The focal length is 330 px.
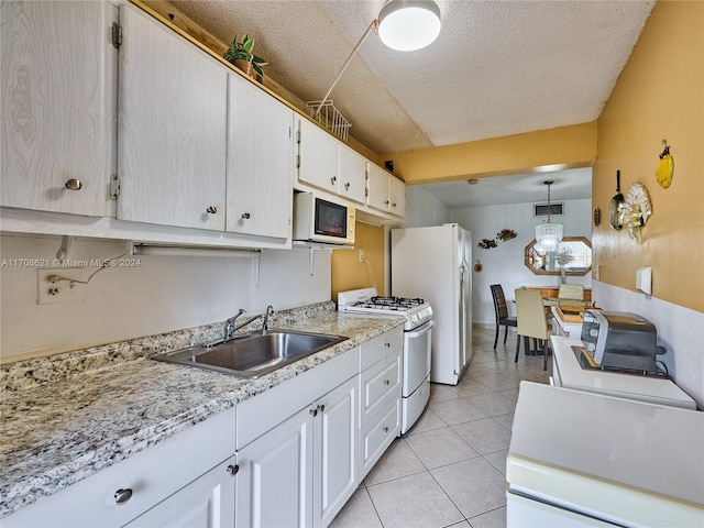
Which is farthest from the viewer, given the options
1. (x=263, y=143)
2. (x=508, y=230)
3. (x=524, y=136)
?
(x=508, y=230)

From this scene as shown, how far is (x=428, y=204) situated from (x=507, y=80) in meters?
2.92

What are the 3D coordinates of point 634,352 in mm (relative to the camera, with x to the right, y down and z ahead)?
(1049, 329, 1212)

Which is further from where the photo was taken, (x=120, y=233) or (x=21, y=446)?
(x=120, y=233)

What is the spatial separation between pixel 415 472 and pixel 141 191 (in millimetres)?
2032

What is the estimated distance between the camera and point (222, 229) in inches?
50.7

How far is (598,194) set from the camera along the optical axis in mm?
2457

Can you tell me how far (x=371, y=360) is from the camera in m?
1.80

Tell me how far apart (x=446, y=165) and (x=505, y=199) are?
10.2 feet

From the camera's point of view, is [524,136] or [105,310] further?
[524,136]

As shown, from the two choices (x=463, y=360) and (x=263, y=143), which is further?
(x=463, y=360)

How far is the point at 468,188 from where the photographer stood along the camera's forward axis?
4.83 meters

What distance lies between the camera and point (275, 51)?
175cm

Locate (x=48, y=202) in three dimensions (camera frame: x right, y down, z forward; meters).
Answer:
(-0.75, -0.15, 0.81)

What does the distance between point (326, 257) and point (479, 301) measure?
4708mm

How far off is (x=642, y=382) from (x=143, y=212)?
68.7 inches

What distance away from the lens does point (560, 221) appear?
571cm

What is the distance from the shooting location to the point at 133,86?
0.99 metres

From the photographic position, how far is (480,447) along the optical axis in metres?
2.22

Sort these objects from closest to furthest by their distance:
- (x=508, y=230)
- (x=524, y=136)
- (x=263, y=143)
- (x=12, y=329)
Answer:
1. (x=12, y=329)
2. (x=263, y=143)
3. (x=524, y=136)
4. (x=508, y=230)

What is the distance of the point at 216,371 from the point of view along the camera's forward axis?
3.73 feet

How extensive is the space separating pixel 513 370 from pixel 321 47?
12.4 feet

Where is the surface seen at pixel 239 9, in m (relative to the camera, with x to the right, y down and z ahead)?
(-0.50, -1.14, 1.46)
